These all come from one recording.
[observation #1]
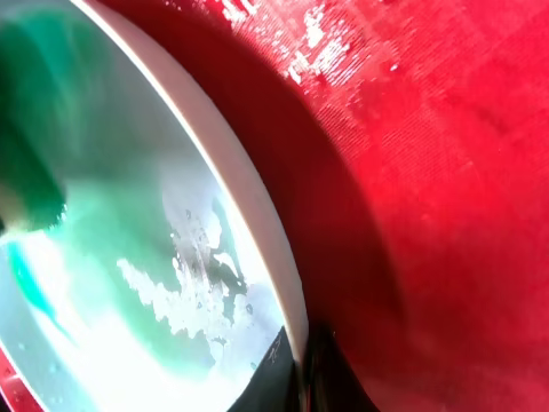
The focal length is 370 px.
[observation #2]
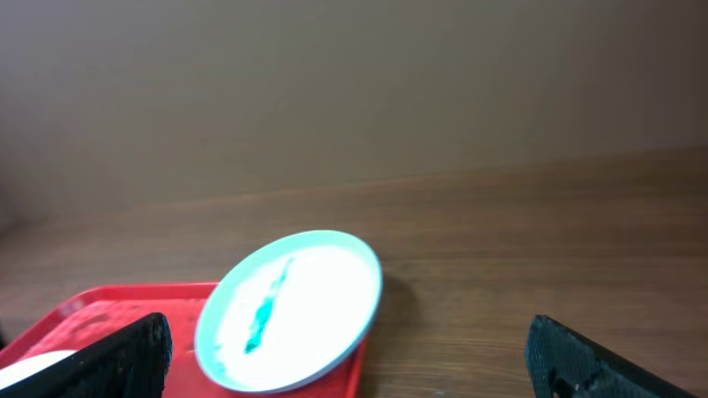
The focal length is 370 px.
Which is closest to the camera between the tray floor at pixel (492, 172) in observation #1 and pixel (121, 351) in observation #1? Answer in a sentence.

The nearer one is the tray floor at pixel (492, 172) in observation #1.

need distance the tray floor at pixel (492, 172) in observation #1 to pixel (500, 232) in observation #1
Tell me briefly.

1.1 cm or so.

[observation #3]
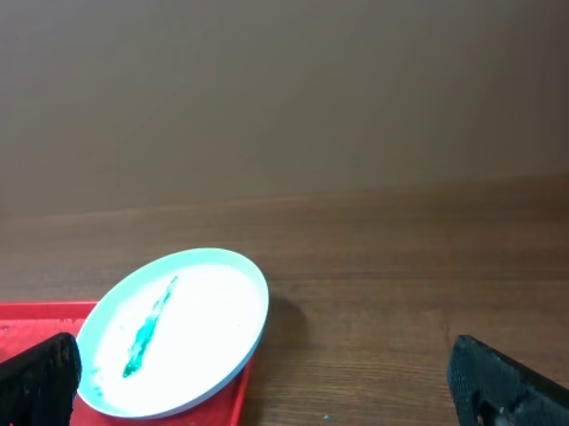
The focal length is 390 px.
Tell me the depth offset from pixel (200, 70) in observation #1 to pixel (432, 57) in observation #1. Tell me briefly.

Approximately -3.1 cm.

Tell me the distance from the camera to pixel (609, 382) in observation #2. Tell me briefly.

Estimated at 6.7 cm.

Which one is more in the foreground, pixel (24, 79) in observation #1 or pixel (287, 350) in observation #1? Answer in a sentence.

The nearer one is pixel (287, 350) in observation #1.

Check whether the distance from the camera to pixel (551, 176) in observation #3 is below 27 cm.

no

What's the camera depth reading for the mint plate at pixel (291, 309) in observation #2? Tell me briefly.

Somewhere near 35.9 cm.

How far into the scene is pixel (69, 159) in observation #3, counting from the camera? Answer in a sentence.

It's 64.8 cm away.

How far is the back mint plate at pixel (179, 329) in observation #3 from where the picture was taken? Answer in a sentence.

I'd estimate 35.0 cm.

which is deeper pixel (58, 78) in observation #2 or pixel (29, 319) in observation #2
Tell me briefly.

Pixel (58, 78) in observation #2, I'd say.

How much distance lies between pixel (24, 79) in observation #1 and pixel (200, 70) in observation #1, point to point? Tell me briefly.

~7.6 cm

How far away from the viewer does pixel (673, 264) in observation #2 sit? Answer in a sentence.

The camera is 33.3 cm from pixel (673, 264) in observation #2.

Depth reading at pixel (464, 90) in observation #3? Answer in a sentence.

It's 52.8 cm away.

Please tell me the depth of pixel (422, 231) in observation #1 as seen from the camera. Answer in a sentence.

The depth is 7.1 cm.

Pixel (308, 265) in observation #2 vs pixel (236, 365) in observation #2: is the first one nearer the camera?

no

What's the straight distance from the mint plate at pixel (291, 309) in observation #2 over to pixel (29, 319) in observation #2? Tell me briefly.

Close to 38.1 cm.

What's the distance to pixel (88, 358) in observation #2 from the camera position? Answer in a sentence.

It's 6.7 cm away.

